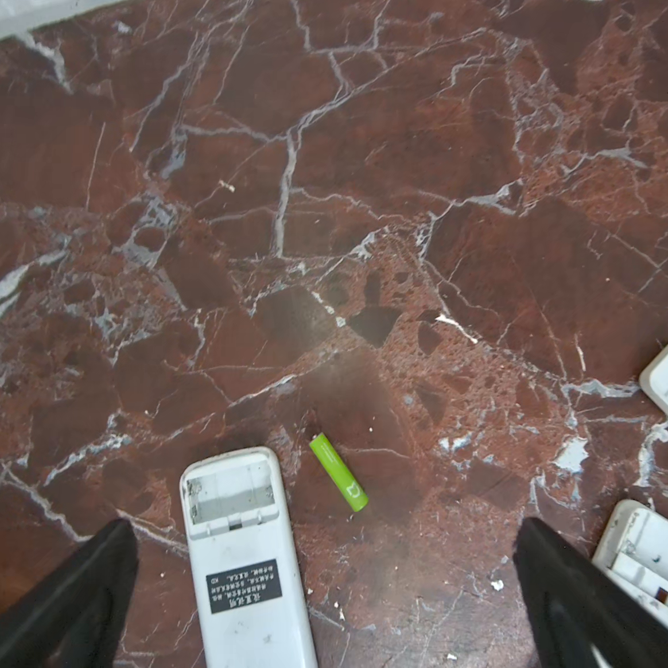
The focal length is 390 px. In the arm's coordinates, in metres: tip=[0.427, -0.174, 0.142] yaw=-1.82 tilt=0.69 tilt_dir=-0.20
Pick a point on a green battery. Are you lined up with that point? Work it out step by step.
Green battery: pixel (337, 471)
Spot straight below the gripper: (331, 472)
Error right in the picture ≈ 0.004 m
Error up in the picture ≈ 0.001 m
Picture right, in the arm's axes = (cos(yaw), sin(yaw)) = (cos(-1.82), sin(-1.82)) = (-0.247, -0.969)
Picture up, in the arm's axes = (-sin(yaw), cos(yaw)) = (0.969, -0.247)
Move = error right * picture right + error up * picture up = 0.004 * (-0.247, -0.969) + 0.001 * (0.969, -0.247) = (0.000, -0.004) m
Target = tip + move = (0.427, -0.174) + (0.000, -0.004) = (0.427, -0.178) m
Distance to move = sqrt(0.000^2 + (-0.004)^2) = 0.004 m
Lined up (within 0.02 m)? 0.004 < 0.02, so yes
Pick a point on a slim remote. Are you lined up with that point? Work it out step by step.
Slim remote: pixel (248, 563)
Spot straight below the gripper: (331, 472)
Error right in the picture ≈ -0.043 m
Error up in the picture ≈ -0.040 m
Picture right, in the arm's axes = (cos(yaw), sin(yaw)) = (cos(-1.82), sin(-1.82)) = (-0.247, -0.969)
Picture up, in the arm's axes = (-sin(yaw), cos(yaw)) = (0.969, -0.247)
Move = error right * picture right + error up * picture up = -0.043 * (-0.247, -0.969) + (-0.040) * (0.969, -0.247) = (-0.028, 0.052) m
Target = tip + move = (0.427, -0.174) + (-0.028, 0.052) = (0.399, -0.122) m
Distance to move = sqrt((-0.028)^2 + 0.052^2) = 0.059 m
Lined up (within 0.02 m)? 0.059 >= 0.02, so no
